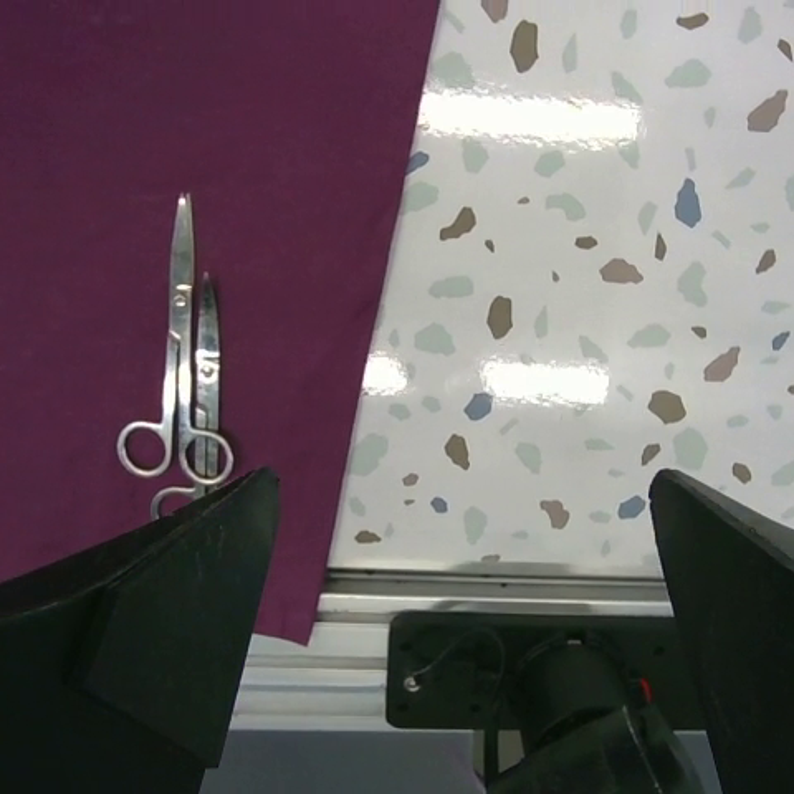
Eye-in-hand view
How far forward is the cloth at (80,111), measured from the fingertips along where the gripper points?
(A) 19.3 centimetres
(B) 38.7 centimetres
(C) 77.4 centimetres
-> (A)
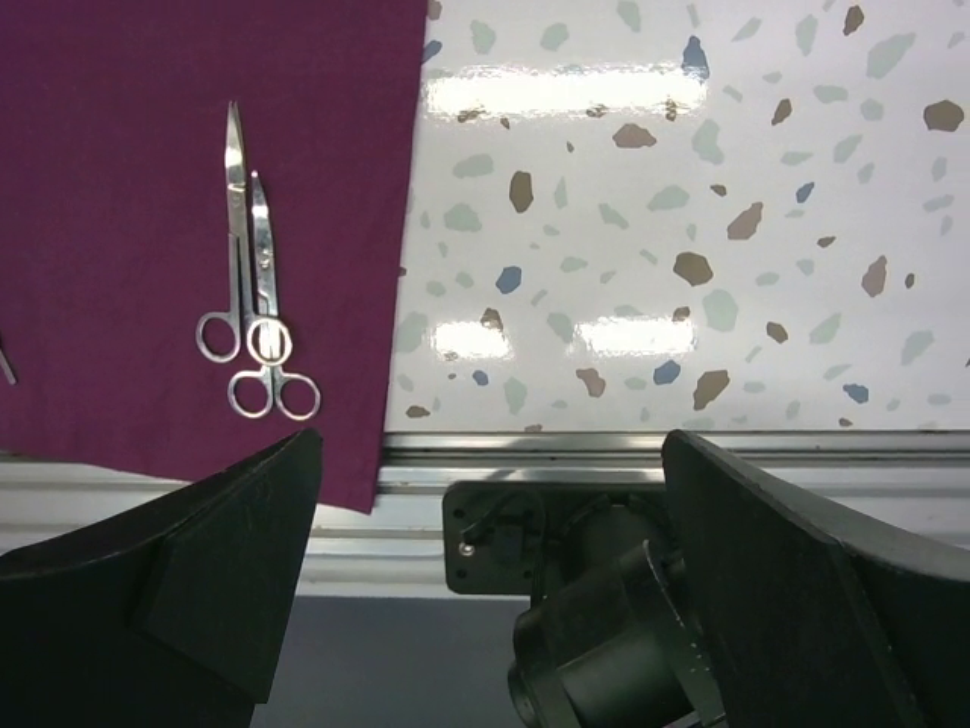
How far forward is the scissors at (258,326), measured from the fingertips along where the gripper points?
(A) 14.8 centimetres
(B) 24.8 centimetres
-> (A)
